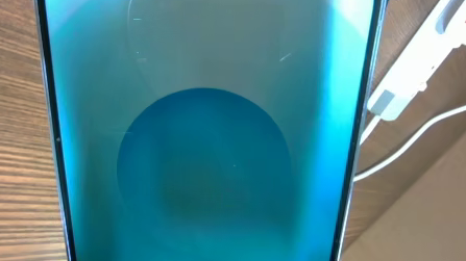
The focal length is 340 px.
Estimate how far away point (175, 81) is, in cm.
7.1
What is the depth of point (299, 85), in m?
0.072
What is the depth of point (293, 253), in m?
0.084
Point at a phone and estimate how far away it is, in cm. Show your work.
Pixel: (207, 68)
Edge pixels: (56, 163), (353, 163)
Size in pixels = 353 - 56 = 297 px
Real size: about 6.7 cm
Distance = focal length * real size / size in pixels = 340 * 6.7 / 297 = 7.7 cm
